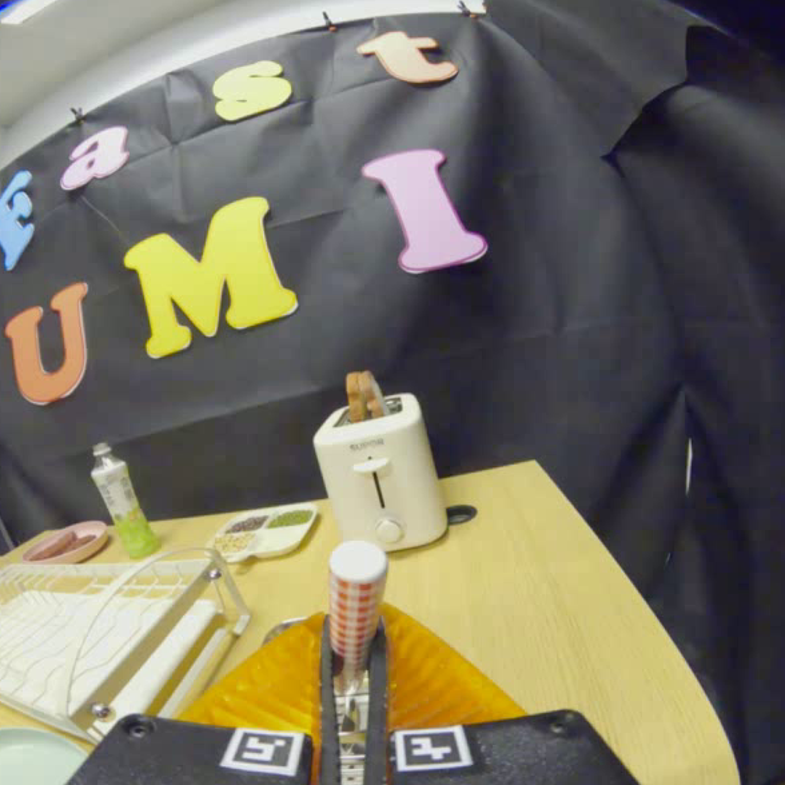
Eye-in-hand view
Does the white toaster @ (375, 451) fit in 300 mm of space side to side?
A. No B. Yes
B. Yes
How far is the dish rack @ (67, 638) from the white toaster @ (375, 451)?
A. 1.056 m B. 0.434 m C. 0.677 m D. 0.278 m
B. 0.434 m
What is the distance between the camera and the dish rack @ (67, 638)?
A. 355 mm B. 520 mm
A. 355 mm
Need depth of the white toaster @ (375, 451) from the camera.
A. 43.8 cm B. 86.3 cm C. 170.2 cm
A. 43.8 cm
